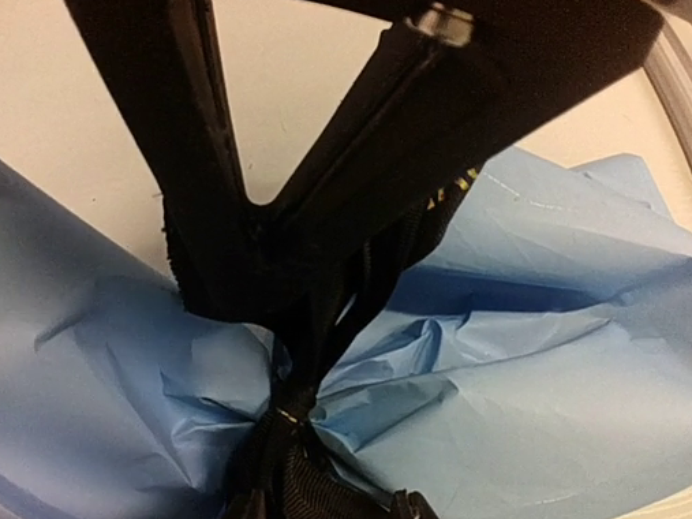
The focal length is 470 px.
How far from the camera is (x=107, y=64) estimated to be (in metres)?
0.046

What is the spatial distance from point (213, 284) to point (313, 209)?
0.98 inches

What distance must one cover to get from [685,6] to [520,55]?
19 mm

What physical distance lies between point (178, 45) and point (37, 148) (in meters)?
0.276

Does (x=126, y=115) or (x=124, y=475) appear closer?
(x=126, y=115)

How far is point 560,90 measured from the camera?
0.047 metres

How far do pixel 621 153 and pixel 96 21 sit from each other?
0.224m

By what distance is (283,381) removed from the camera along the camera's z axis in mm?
104

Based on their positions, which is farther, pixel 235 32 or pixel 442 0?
pixel 235 32

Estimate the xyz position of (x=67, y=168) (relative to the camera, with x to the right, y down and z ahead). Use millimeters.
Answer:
(-163, -54, 236)

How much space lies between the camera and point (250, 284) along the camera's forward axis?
83 mm

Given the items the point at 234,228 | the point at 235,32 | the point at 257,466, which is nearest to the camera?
the point at 234,228

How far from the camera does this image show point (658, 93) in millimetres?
206

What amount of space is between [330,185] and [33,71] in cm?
35.1

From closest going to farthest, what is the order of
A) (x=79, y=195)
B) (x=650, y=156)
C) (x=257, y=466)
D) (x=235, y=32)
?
(x=257, y=466)
(x=650, y=156)
(x=79, y=195)
(x=235, y=32)

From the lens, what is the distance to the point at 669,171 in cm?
18.9

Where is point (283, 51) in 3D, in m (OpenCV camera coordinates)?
(-0.035, -0.118, 0.245)

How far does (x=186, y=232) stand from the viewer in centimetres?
7.2

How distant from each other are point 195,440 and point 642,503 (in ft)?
0.523

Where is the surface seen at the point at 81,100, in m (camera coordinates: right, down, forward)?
(-0.172, -0.105, 0.258)

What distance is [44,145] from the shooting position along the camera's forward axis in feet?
0.813

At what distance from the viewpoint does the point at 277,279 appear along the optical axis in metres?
0.083

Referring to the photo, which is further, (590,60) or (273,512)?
(273,512)
